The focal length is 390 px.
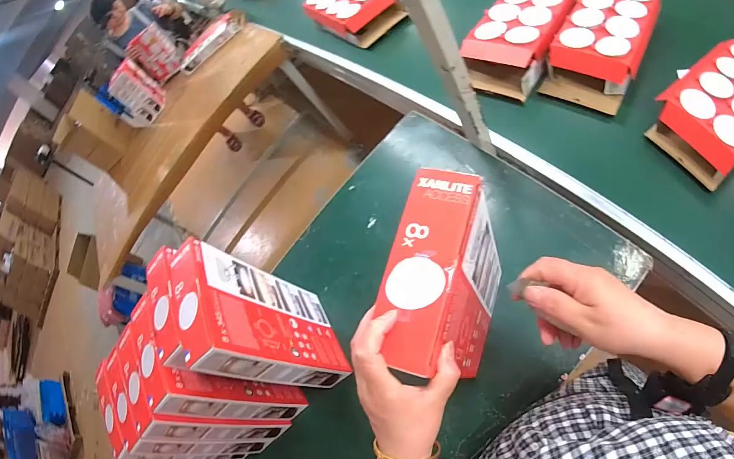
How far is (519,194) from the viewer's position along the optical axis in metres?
0.649

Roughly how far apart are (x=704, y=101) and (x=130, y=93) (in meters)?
2.049

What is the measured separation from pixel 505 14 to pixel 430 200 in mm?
675

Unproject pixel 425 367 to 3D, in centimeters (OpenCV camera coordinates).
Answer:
(4.3, 11.0, 29.1)

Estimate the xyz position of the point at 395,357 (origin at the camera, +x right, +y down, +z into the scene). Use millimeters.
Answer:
(20, 103, 298)

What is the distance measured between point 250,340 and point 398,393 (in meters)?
0.264

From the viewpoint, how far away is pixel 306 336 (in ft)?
2.017

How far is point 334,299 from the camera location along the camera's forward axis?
0.731m

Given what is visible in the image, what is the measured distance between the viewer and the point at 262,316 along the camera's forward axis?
549mm

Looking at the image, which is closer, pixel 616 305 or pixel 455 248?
pixel 616 305

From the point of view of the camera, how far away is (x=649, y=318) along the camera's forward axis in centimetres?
22.7

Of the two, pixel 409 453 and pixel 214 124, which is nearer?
pixel 409 453

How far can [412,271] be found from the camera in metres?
0.324

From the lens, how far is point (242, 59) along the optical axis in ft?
4.728

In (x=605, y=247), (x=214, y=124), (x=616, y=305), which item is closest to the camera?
(x=616, y=305)

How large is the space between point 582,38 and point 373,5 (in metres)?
0.633

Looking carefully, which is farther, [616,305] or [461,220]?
[461,220]

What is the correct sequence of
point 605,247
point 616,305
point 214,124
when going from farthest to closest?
1. point 214,124
2. point 605,247
3. point 616,305

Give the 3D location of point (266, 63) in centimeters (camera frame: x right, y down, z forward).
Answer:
(-40.3, -61.0, 132.4)

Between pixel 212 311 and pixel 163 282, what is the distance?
0.422 feet

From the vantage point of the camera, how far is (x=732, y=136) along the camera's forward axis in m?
0.420

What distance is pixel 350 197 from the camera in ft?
2.654

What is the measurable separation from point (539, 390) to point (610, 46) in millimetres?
669
